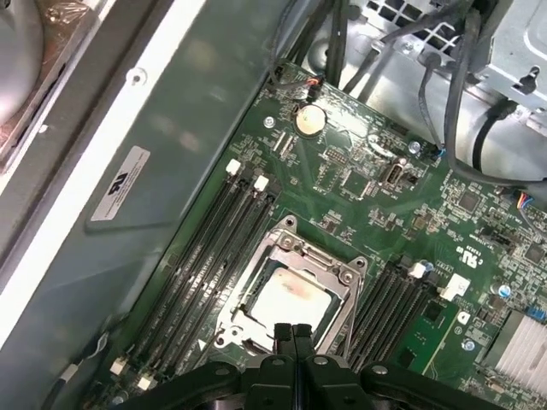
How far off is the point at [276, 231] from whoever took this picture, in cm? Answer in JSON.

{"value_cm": 22.8}

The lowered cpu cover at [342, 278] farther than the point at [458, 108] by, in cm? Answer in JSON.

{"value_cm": 4.5}

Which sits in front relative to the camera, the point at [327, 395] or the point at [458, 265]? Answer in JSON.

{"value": "point at [327, 395]"}

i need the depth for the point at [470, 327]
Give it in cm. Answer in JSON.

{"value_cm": 23.1}

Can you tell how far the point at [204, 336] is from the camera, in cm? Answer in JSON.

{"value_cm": 23.0}

